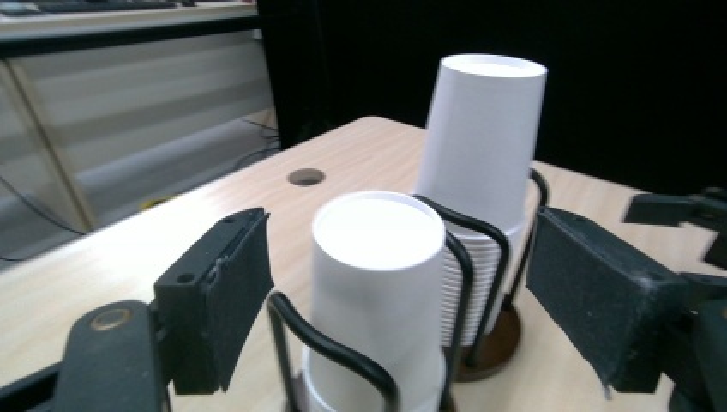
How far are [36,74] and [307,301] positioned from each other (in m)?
1.42

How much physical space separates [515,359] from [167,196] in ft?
5.78

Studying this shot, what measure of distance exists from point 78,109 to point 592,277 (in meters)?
1.66

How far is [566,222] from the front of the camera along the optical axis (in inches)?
3.44

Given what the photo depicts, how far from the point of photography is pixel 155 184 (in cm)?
171.4

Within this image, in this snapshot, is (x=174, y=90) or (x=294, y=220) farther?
(x=174, y=90)

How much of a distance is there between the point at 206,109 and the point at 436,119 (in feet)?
5.59

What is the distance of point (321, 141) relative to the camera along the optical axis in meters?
0.60

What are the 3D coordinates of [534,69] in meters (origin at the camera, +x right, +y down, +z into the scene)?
(0.086, -0.069, 0.186)

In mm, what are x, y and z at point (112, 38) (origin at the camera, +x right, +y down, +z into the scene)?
(-651, -434, 954)

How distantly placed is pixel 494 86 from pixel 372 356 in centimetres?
13.3

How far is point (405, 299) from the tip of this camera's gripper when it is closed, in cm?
3.9

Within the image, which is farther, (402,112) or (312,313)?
(402,112)

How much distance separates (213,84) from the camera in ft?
5.47

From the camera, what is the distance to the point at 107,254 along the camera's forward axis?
363 mm

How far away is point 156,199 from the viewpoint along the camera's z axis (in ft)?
5.50

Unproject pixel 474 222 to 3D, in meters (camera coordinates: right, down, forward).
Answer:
(0.057, 0.008, 0.194)

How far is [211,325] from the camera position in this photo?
6.6 centimetres

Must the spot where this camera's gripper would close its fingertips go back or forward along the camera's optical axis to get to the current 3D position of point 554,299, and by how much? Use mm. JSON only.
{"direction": "back", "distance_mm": 25}

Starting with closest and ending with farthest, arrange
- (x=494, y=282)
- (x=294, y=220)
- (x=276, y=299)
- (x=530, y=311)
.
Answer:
(x=276, y=299) → (x=494, y=282) → (x=530, y=311) → (x=294, y=220)

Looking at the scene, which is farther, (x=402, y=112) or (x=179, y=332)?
(x=402, y=112)

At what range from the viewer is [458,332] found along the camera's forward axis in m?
0.19

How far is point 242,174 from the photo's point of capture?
50.2cm

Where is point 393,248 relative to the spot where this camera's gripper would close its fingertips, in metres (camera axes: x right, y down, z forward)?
(0.001, 0.008, 0.027)

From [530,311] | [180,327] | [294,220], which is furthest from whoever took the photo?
[294,220]

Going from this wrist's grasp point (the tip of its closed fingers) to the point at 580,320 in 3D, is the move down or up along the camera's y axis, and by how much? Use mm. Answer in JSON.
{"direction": "down", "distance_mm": 17}

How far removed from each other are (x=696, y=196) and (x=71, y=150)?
169.2cm
